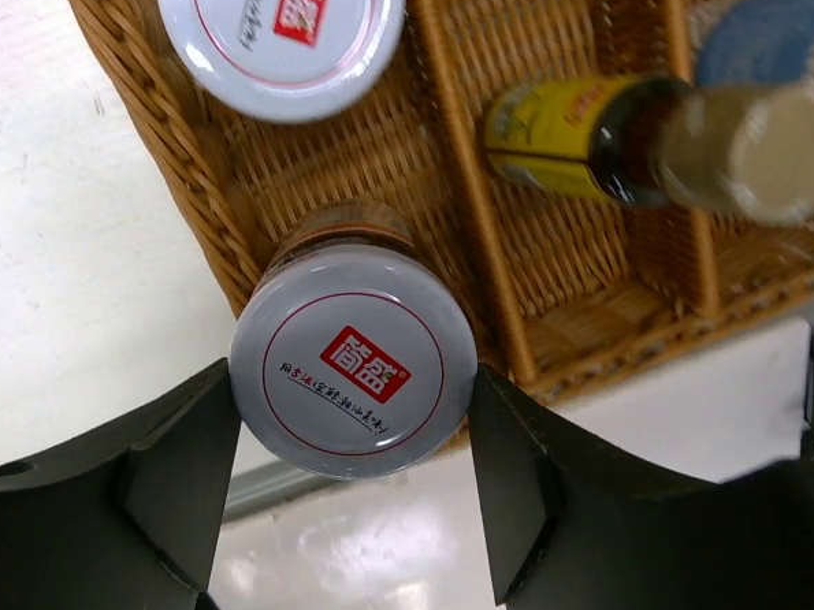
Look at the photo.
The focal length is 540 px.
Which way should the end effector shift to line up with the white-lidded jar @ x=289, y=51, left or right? Left
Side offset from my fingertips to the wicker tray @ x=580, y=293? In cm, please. 11.6 cm to the right
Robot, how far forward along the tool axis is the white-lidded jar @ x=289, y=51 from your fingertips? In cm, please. ~5.6 cm
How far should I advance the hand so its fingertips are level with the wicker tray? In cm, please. ~11.0 cm
